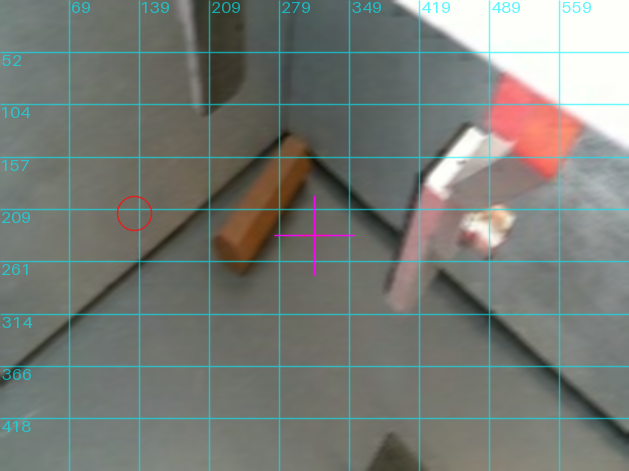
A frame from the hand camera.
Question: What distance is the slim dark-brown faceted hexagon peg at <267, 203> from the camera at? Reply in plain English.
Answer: From where the picture was taken, the slim dark-brown faceted hexagon peg at <267, 203> is about 0.342 metres away.

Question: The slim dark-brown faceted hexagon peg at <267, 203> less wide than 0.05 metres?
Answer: Yes.

